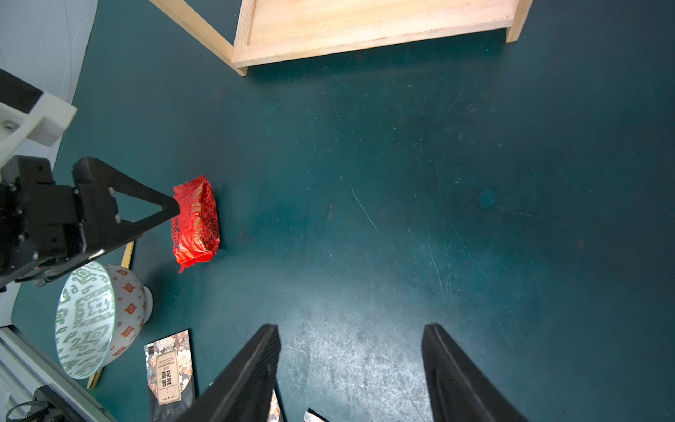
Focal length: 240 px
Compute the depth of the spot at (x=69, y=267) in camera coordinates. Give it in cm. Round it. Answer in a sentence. The spot at (x=69, y=267) sits 16 cm from the camera.
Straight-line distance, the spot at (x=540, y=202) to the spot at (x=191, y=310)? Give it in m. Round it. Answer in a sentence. The actual distance between the spot at (x=540, y=202) and the spot at (x=191, y=310) is close to 0.37 m.
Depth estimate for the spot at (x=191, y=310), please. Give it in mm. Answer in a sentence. From where the picture was taken, the spot at (x=191, y=310) is about 287 mm away.
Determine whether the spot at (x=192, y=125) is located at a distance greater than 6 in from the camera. yes
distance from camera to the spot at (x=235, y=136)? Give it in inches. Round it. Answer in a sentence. The range from the camera to the spot at (x=235, y=136) is 12 in.
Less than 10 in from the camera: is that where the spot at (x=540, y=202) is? yes
